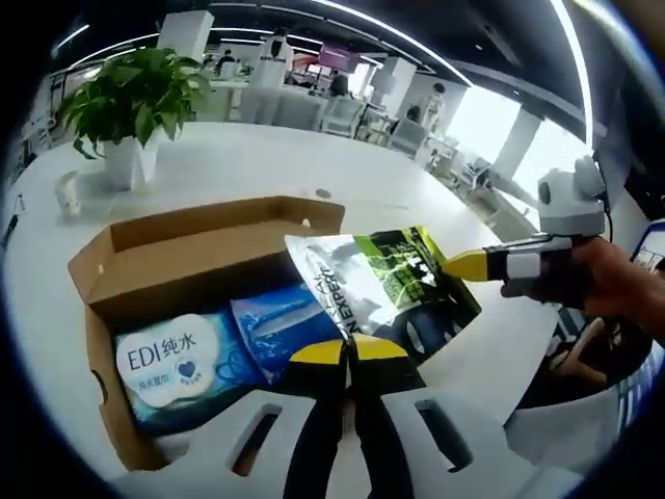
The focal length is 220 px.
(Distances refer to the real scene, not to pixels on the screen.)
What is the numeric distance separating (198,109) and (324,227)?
402 millimetres

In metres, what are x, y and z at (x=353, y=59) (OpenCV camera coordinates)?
(0.175, -2.711, 2.468)

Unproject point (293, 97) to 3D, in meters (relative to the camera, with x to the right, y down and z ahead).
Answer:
(-0.233, -0.689, 0.876)

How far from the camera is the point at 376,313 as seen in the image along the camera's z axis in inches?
5.40

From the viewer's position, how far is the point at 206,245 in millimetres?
243

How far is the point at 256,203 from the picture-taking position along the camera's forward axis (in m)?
0.332

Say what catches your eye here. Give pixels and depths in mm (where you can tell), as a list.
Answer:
- small cup (71,192)
- potted plant (125,104)
- white-and-blue EDI wipes pack (166,359)
- blue pack (275,317): 189 mm
- open cardboard shoe box (197,244): 243 mm

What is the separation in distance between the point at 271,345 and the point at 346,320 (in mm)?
90

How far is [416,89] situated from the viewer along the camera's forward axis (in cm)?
494.4

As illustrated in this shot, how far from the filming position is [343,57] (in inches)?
94.56

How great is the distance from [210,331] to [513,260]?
0.266 metres

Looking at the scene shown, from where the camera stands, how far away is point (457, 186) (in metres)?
3.620

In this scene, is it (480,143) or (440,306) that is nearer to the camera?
(440,306)

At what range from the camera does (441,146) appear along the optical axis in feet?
13.074

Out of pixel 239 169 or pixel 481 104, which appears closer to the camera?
pixel 239 169

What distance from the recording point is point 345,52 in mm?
2353

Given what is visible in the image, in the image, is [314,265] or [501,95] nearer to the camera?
[314,265]

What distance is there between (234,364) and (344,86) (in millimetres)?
3222
